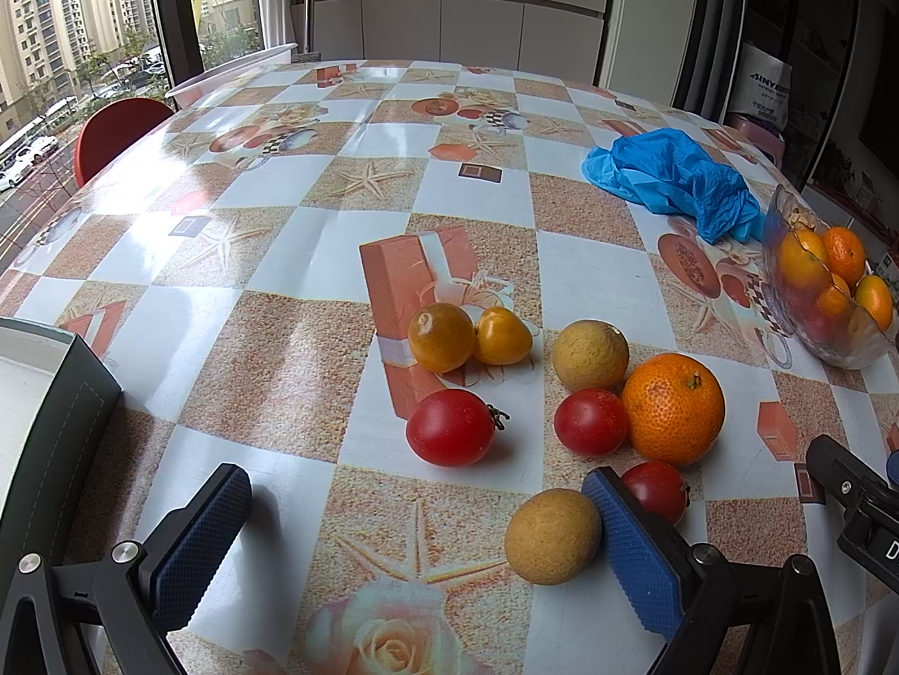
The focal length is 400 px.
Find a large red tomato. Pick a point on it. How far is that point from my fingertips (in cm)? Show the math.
Where the fingertips would meet: pixel (412, 454), depth ≈ 13.1 cm
Large red tomato: pixel (451, 427), depth ≈ 10.6 cm
Forward = object depth − fingertip depth = 10.6 − 13.1 = -2.5 cm
Right of the fingertips ≈ 1.0 cm
Down from the fingertips ≈ -1.4 cm
Total distance = √(forward² + right² + down²) = √((-2.5)² + 1.0² + (-1.4)²) = 3.0 cm
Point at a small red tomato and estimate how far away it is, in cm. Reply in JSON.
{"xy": [658, 489], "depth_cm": 9.3}
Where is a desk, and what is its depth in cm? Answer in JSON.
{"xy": [295, 225], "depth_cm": 19.4}
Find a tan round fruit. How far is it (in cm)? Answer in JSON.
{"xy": [552, 536], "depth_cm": 8.6}
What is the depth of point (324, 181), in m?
0.22
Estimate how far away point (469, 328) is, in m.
0.13
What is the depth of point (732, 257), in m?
0.19
